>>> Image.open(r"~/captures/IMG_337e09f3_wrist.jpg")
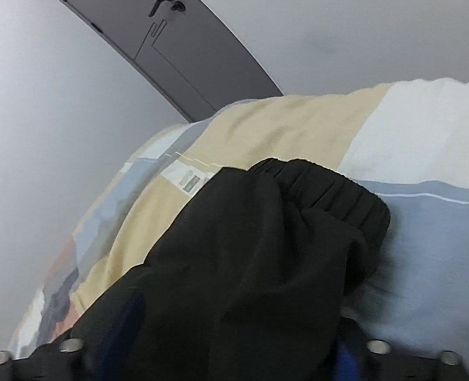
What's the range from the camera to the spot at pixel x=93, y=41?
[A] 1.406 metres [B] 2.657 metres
[A]

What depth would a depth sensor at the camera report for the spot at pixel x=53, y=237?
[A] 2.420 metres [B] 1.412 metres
[B]

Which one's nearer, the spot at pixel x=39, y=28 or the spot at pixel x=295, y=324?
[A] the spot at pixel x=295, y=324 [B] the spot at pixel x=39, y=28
[A]

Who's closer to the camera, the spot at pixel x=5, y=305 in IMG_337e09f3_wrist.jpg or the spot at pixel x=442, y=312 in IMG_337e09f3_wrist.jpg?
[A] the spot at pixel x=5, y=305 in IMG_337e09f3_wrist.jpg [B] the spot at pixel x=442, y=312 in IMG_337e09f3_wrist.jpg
[B]

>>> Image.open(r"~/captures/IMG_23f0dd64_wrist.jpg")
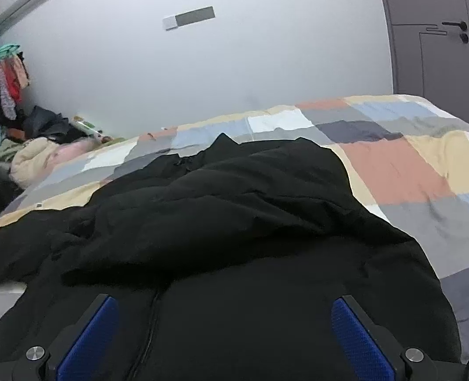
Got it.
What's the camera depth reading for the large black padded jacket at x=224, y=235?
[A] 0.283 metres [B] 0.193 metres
[A]

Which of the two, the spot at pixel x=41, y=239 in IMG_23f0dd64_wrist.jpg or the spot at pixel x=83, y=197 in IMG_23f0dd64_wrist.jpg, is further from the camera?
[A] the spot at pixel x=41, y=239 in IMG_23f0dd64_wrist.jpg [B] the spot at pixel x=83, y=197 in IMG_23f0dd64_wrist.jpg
[B]

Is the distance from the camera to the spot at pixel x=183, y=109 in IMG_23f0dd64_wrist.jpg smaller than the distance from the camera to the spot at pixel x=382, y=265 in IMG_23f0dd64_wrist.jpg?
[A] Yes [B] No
[B]

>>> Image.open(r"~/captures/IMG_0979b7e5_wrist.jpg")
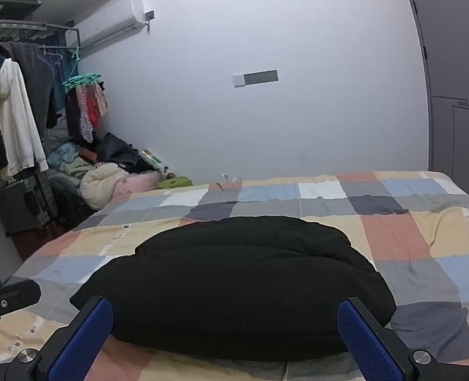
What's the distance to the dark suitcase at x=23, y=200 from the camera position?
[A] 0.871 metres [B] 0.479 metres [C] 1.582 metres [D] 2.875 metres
[C]

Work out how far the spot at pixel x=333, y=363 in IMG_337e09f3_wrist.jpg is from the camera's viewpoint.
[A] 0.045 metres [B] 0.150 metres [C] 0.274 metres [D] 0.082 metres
[D]

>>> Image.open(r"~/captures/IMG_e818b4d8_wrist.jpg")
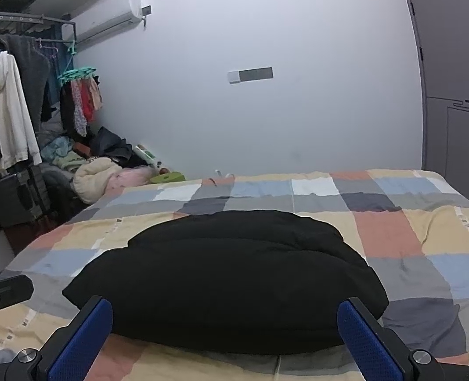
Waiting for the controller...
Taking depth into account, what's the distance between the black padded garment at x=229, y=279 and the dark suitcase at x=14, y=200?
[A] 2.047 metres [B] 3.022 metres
[A]

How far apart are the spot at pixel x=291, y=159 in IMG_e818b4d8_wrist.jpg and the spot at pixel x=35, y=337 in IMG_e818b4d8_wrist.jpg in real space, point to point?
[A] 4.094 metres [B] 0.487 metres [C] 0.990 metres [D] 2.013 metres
[D]

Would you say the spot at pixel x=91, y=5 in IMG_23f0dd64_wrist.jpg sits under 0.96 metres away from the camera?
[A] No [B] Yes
[A]

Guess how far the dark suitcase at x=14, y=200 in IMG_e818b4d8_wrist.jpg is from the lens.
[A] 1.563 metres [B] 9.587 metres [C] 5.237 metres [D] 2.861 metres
[A]

